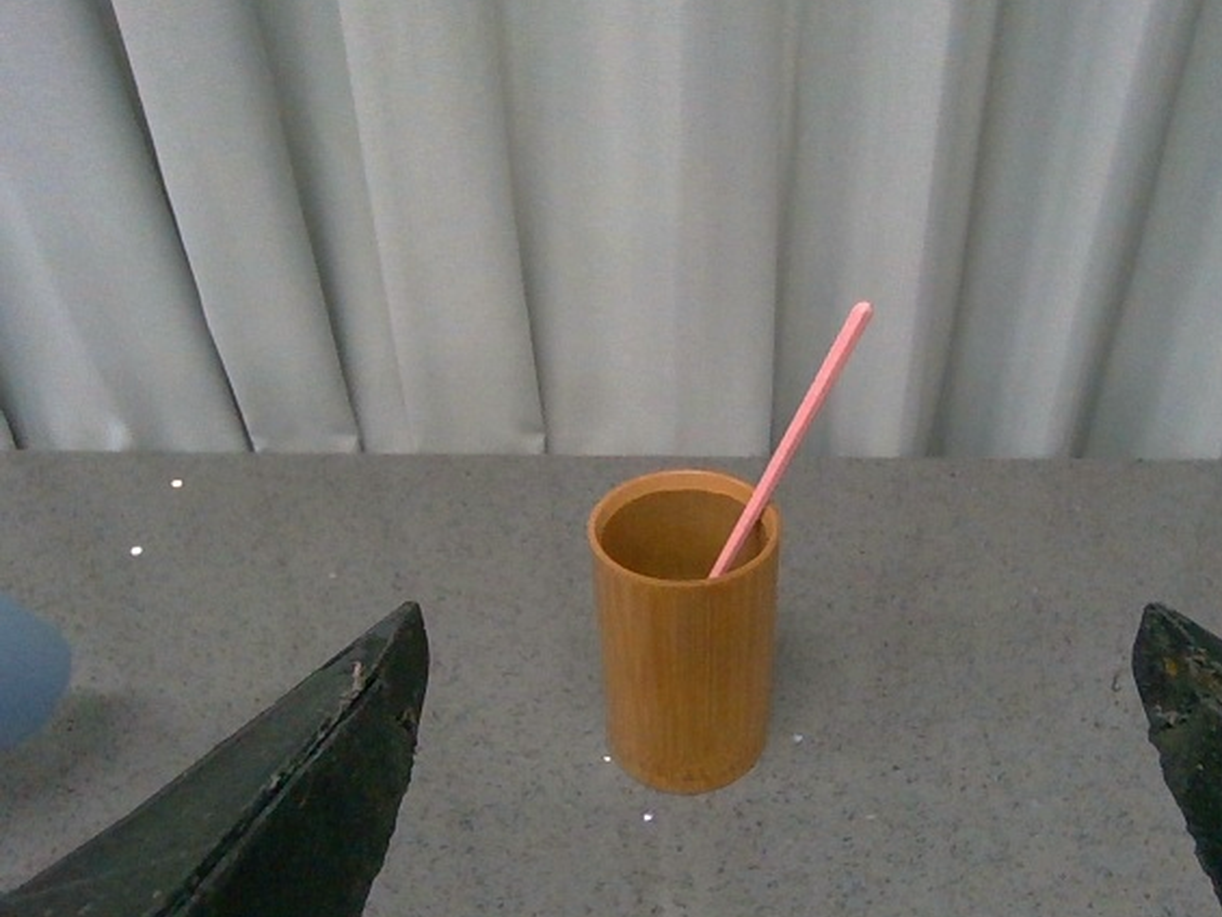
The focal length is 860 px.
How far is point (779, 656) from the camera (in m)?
0.476
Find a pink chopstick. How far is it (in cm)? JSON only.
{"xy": [861, 312], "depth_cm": 35.6}
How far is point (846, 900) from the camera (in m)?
0.357
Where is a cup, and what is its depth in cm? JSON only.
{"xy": [684, 636], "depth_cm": 34.8}
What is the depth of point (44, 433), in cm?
67.8
